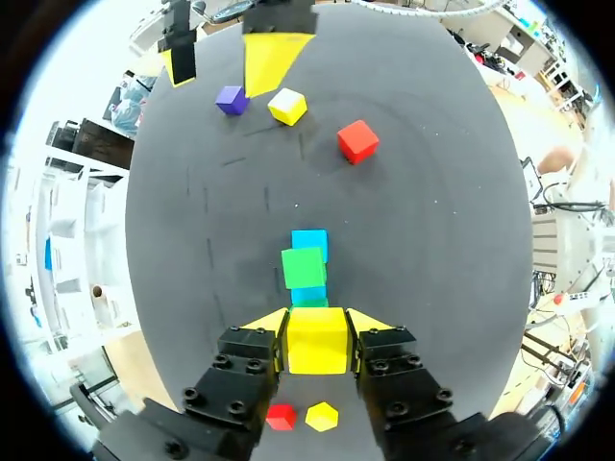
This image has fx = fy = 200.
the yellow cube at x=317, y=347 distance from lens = 89 mm
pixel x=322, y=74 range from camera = 214 mm
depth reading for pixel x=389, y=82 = 204 mm
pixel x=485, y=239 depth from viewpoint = 187 mm
